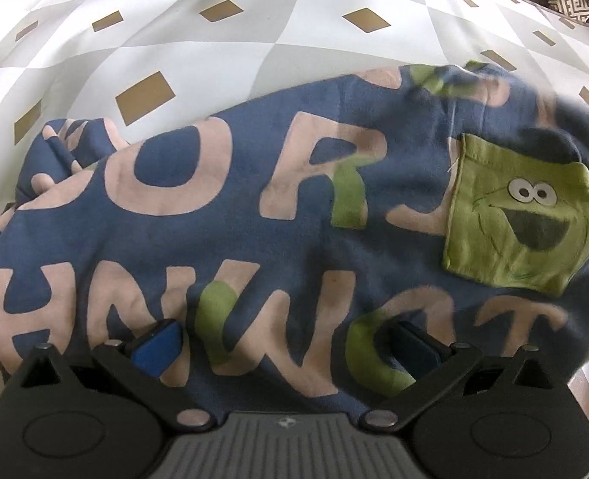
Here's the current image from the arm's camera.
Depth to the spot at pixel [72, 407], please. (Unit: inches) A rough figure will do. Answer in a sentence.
It's 2 in away.
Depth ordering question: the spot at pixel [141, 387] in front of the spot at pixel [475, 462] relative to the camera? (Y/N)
N
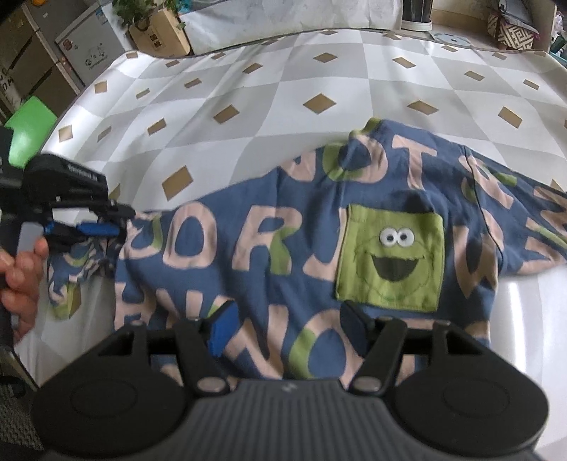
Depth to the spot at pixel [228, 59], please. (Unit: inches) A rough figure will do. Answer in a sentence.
It's 24 in away.
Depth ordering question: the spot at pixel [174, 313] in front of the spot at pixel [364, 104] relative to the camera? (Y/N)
Y
